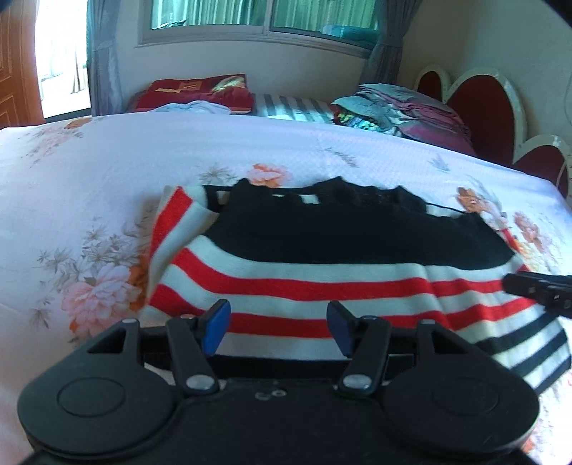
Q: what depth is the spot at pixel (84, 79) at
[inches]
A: 86.5 in.
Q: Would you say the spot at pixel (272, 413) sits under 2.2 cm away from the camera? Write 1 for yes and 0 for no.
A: 0
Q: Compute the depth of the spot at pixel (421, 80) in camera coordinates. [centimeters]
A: The depth is 147.9 cm.
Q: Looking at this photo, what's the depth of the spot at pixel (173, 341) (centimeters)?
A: 7.9 cm, roughly.
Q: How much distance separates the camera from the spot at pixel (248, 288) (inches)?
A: The depth is 7.5 in.
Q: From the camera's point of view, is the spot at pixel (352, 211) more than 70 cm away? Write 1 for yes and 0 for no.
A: 0
